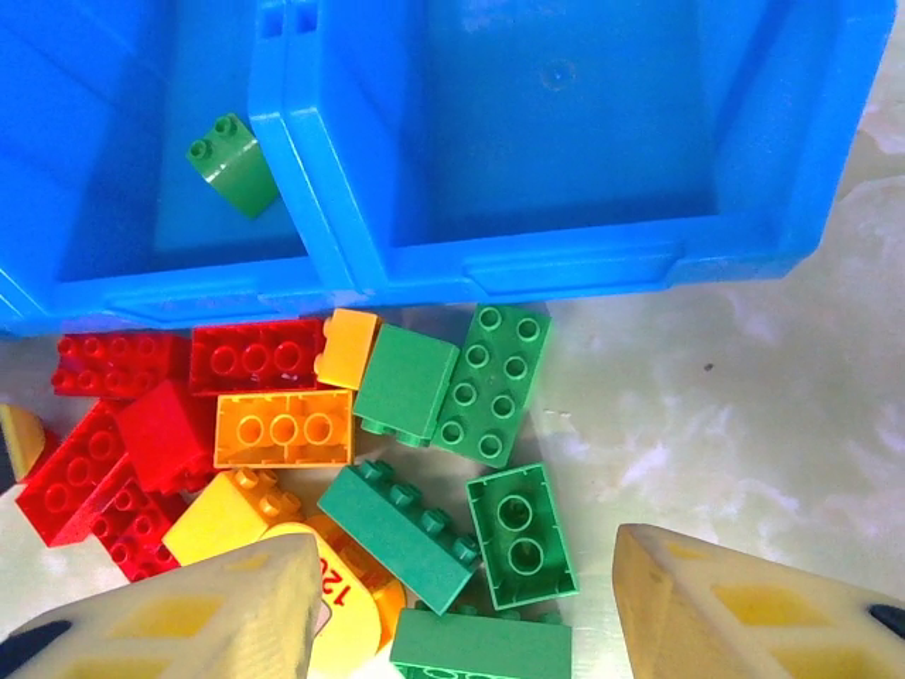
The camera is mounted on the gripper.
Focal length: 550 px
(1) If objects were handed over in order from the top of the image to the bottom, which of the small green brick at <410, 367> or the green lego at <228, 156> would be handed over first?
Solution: the green lego
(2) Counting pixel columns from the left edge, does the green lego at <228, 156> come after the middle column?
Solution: no
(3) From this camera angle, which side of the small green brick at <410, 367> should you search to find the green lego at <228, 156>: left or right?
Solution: left
